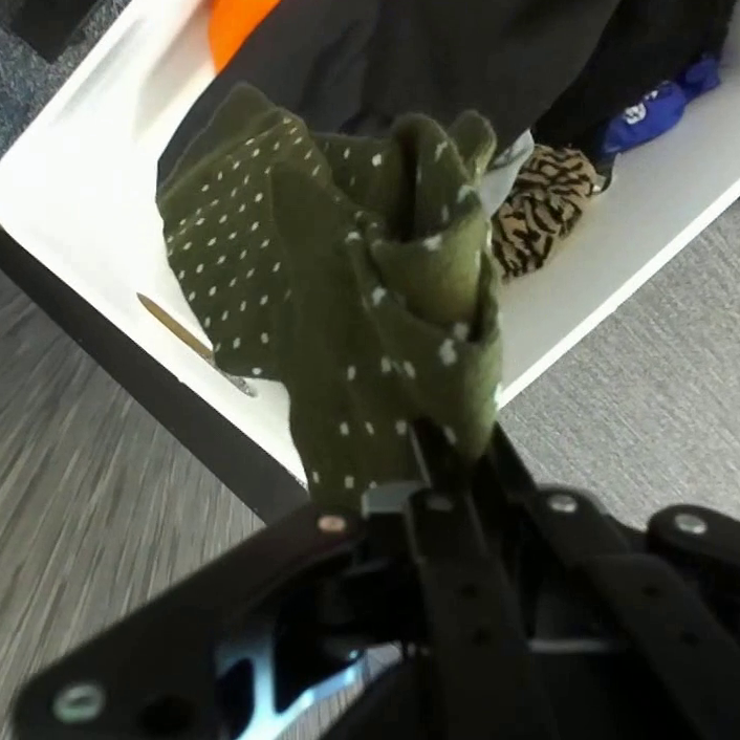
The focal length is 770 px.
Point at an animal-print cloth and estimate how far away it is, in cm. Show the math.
Position in the image: (540, 212)
Opposite edges: (508, 195), (570, 231)
Size in pixels = √((570 − 508)² + (231 − 195)²) = 72 px
Real size ≈ 4.8 cm
Depth = focal length × real size ÷ size in pixels = 770 × 4.8 ÷ 72 = 51.3 cm
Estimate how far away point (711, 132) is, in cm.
47.6
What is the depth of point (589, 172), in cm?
50.7
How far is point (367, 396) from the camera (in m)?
0.162
